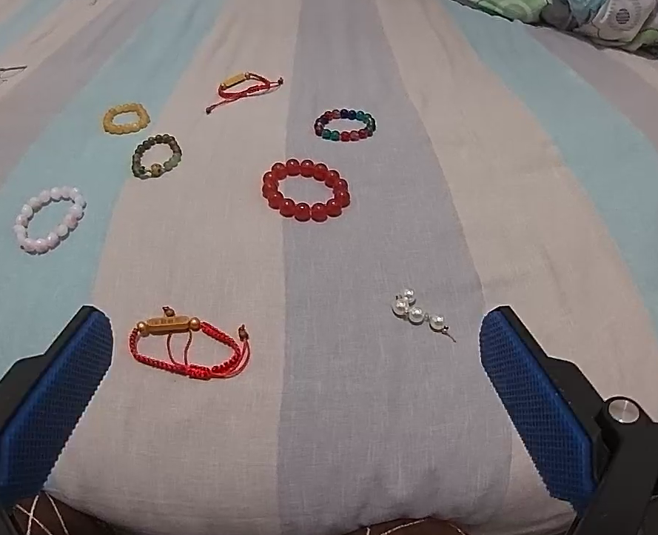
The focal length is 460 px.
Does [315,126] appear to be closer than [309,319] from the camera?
No

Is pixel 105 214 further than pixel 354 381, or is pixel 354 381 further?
pixel 105 214

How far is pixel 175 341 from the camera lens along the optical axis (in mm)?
299

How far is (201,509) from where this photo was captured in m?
0.246

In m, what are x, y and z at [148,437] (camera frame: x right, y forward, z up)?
(-0.109, 0.257, -0.111)

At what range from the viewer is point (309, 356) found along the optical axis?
0.299 metres

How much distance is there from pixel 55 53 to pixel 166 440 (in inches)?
28.02

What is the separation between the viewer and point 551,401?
0.264 feet

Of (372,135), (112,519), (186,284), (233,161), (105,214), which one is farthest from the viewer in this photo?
(372,135)

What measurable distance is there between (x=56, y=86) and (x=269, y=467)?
0.599 m

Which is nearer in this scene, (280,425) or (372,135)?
(280,425)

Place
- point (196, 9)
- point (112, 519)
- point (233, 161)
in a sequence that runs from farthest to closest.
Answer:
point (196, 9) → point (233, 161) → point (112, 519)

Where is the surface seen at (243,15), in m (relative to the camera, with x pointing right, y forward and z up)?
(-0.151, 0.709, 0.441)

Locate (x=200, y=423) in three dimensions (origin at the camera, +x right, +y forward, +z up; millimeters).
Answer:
(-77, 266, -99)

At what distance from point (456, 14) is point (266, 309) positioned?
73.7 centimetres

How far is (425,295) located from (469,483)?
0.462 feet

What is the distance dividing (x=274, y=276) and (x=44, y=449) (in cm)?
27.1

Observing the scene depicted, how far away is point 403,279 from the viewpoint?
34.1cm

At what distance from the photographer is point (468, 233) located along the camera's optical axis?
371 mm

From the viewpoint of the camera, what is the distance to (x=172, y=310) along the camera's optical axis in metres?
0.312

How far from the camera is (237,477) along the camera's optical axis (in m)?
0.251

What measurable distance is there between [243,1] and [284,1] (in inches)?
3.24

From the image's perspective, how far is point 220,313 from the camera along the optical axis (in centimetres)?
31.7
